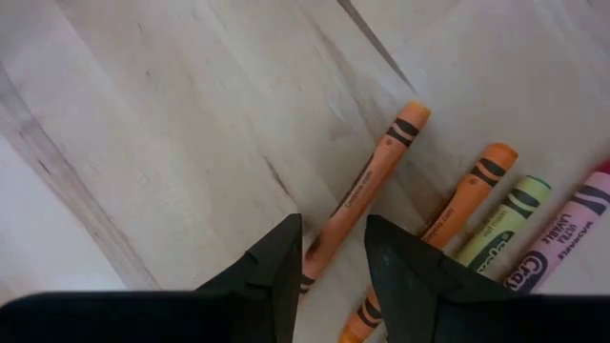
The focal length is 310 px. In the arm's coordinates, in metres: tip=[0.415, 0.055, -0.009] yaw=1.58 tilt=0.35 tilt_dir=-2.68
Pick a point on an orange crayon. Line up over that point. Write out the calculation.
Orange crayon: pixel (362, 199)
Going straight down, the gripper lands at: (336, 228)
Offset right in the picture: about 0.009 m
Offset up in the picture: about 0.012 m
Picture right, in the arm's axes = (cos(yaw), sin(yaw)) = (cos(1.58), sin(1.58)) = (-0.009, 1.000)
Picture up, in the arm's axes = (-sin(yaw), cos(yaw)) = (-1.000, -0.009)
Move = offset right * picture right + offset up * picture up = 0.009 * (-0.009, 1.000) + 0.012 * (-1.000, -0.009) = (-0.012, 0.009) m
New position = tip + move = (0.415, 0.055) + (-0.012, 0.009) = (0.403, 0.064) m
Distance to move = sqrt((-0.012)^2 + 0.009^2) = 0.015 m
Lined up before moving (within 0.02 m)? 0.015 < 0.02, so yes
